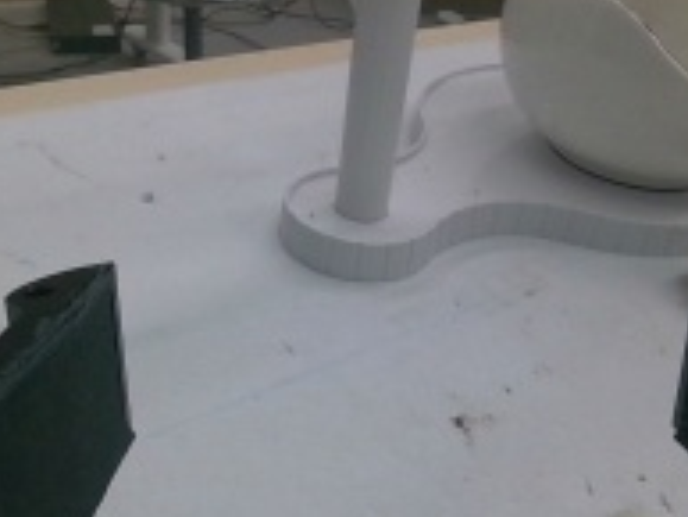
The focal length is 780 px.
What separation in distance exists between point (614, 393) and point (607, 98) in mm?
116

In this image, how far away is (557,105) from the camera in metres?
0.31

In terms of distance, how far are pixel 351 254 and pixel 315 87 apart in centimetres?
17.7

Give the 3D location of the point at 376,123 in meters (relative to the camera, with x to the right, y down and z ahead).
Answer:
(0.011, -0.046, 0.269)

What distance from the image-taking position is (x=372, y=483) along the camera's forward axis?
0.20 metres

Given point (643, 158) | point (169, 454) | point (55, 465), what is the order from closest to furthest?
point (55, 465) < point (169, 454) < point (643, 158)

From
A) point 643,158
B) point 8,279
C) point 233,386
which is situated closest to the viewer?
point 233,386

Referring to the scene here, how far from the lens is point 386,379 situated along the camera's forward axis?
23.7cm

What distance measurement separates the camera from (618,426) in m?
0.23

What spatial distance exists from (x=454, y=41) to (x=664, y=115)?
0.25m

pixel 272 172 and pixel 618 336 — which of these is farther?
pixel 272 172

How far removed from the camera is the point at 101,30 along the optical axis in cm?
209.8

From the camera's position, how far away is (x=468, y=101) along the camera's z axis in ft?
1.30

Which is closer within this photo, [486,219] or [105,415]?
[105,415]

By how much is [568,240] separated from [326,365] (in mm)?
130

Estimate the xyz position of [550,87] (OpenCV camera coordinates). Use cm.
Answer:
(8.1, -6.7, 31.1)

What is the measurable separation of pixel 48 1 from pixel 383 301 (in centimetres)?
222.3

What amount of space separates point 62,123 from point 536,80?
21.0cm

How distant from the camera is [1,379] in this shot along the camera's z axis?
6.9cm

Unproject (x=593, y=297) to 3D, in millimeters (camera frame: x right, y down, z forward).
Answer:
(92, 15, 288)

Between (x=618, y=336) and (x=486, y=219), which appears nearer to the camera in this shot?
(x=618, y=336)

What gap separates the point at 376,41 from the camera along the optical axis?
0.26 m

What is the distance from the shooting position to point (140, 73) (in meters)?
0.42
